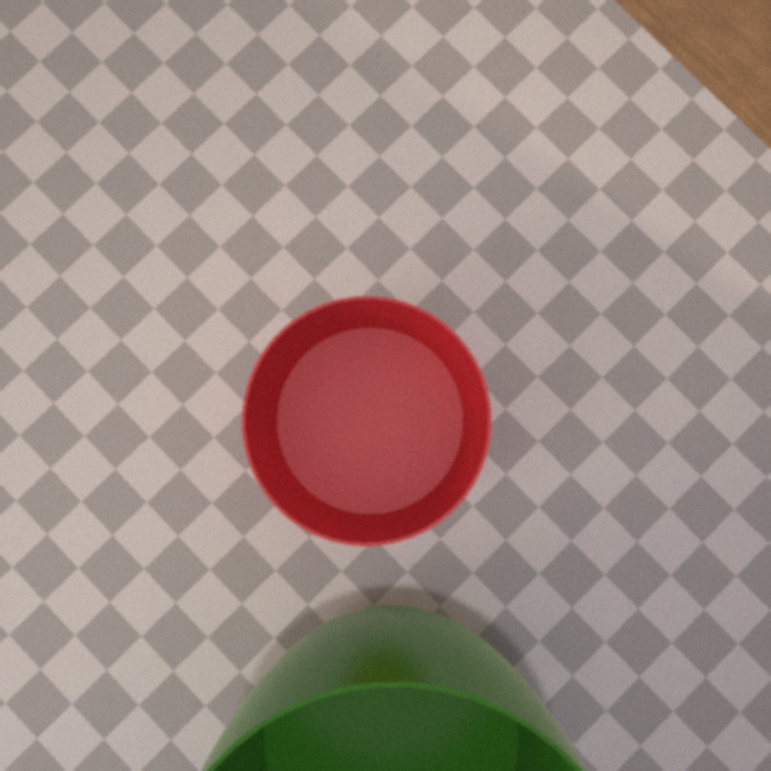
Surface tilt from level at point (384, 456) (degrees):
0
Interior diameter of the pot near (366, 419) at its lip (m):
0.110
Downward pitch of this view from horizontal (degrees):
86
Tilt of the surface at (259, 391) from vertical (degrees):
3
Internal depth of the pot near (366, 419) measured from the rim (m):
0.056
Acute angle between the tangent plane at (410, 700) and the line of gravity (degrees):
90
